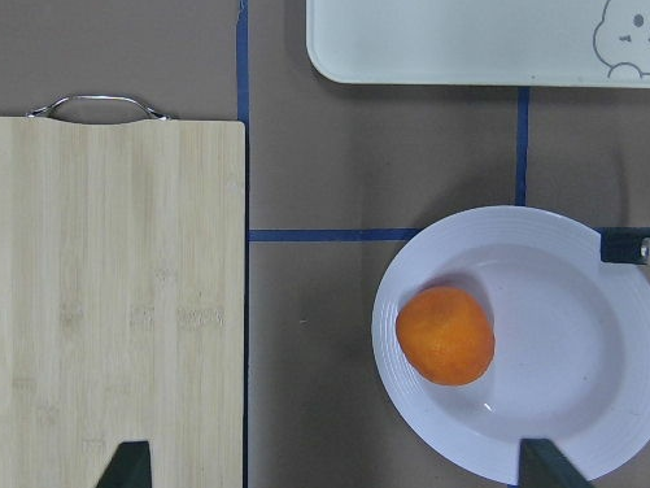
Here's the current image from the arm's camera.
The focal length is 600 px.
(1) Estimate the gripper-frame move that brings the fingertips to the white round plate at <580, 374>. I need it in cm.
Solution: right by 24.9 centimetres, down by 9.9 centimetres, forward by 35.7 centimetres
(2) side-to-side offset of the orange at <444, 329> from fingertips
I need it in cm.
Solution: right by 11.7 centimetres
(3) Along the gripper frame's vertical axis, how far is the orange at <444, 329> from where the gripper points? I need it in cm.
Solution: down by 4.8 centimetres
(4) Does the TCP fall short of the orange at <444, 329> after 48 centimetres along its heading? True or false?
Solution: false
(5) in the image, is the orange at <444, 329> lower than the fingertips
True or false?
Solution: false
